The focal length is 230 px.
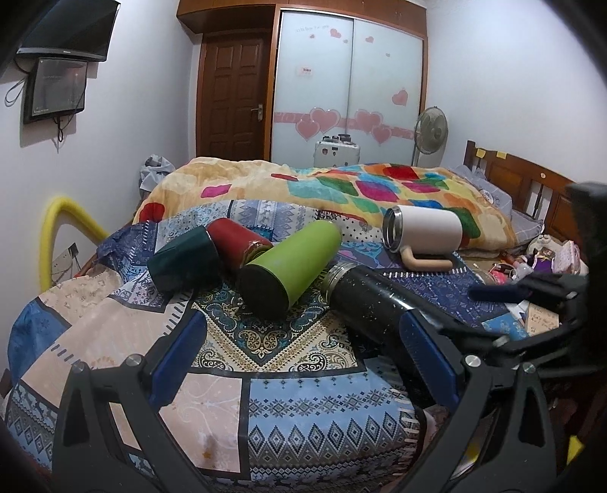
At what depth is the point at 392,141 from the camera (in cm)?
206.5

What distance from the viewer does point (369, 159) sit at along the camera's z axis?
2.150 metres

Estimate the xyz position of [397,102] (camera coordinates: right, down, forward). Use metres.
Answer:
(0.927, -1.411, 1.873)

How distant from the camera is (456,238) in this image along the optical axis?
35.1 centimetres

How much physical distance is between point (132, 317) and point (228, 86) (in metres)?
2.806

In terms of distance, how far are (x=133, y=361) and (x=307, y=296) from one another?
0.231m

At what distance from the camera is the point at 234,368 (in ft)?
0.594

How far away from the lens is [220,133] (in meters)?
2.420

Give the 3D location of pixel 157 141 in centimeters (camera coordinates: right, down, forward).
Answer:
(-131.5, -92.6, 163.8)

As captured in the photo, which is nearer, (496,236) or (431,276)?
(431,276)

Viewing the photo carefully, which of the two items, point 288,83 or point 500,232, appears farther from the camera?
point 288,83

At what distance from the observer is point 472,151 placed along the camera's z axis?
4.331 ft

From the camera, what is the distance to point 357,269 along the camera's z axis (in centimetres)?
22.8

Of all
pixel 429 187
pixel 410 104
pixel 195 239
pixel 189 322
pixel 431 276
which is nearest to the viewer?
pixel 189 322

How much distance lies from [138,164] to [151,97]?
615mm

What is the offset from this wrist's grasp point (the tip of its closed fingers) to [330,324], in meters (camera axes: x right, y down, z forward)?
(0.028, 0.051, 0.110)

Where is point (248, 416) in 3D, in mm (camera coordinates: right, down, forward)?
(-43, 132, 140)

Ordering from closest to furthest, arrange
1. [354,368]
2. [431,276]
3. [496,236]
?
[354,368], [431,276], [496,236]

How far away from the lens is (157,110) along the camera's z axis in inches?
59.52

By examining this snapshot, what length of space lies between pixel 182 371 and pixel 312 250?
219 millimetres

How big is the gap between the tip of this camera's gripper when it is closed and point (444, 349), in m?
0.080

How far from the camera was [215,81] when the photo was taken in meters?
2.093

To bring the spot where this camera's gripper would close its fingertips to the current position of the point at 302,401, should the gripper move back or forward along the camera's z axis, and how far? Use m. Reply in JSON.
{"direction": "forward", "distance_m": 0.027}

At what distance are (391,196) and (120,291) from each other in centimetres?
87.1

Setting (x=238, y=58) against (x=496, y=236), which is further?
(x=238, y=58)

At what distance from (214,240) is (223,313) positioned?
0.371 feet

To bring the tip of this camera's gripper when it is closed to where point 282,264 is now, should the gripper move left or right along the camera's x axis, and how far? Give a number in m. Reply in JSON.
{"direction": "left", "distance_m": 0.021}
